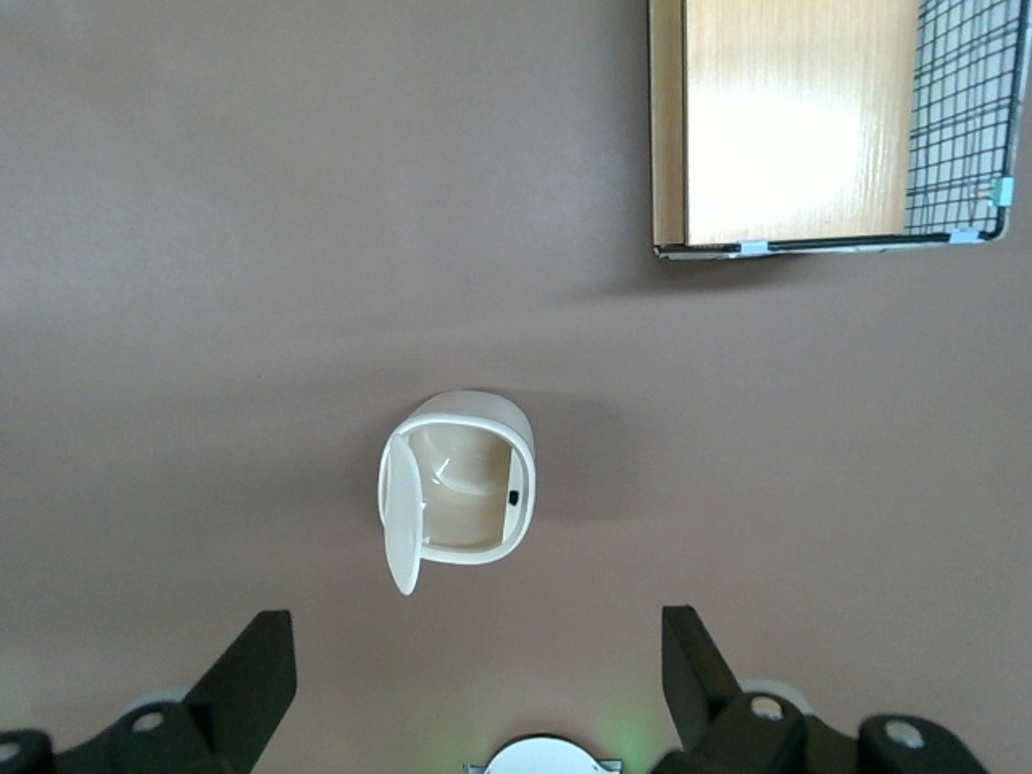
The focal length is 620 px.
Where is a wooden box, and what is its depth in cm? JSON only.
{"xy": [798, 121], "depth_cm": 44.6}
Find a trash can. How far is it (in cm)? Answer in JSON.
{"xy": [468, 484], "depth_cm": 65.0}
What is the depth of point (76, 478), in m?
0.69
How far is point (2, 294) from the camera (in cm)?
64.7
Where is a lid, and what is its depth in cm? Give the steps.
Pixel: (397, 521)
Edge pixels: (403, 439), (403, 592)
Apparent size = 592 - 439 = 153 px
Physical size ≈ 12.7 cm
Distance from the camera = focal length * physical size / apparent size = 620 * 12.7 / 153 = 51.5 cm
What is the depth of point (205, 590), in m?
0.71
